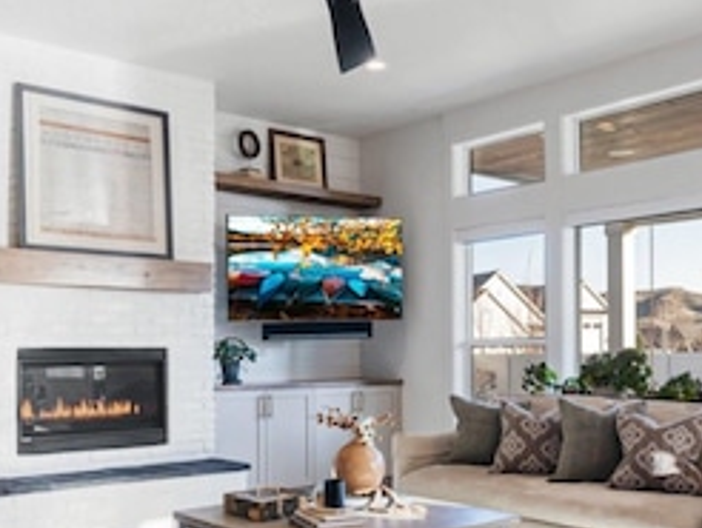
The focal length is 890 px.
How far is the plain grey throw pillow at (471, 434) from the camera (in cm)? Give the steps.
Opposite edges: (475, 400), (475, 465)
Actual size ≈ 36.2 cm
Apparent size = 465 - 400 = 65 px
Distance from the camera = focal length * actual size / apparent size = 890 * 36.2 / 65 = 495.7 cm
